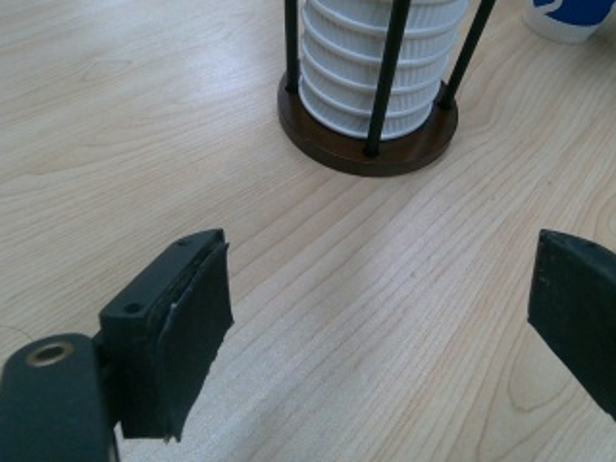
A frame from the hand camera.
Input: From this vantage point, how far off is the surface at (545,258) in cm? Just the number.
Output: 8.7
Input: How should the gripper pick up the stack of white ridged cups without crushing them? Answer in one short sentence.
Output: Grip it gently, since the thin ridged walls could crumple if squeezed hard.
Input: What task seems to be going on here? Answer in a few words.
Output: Possibly reaching for the stacked white cups
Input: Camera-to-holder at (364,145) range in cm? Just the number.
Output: 22.2
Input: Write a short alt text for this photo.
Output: Gripper facing stacked white cups in a dark rack
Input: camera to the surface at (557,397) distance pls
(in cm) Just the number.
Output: 16.2
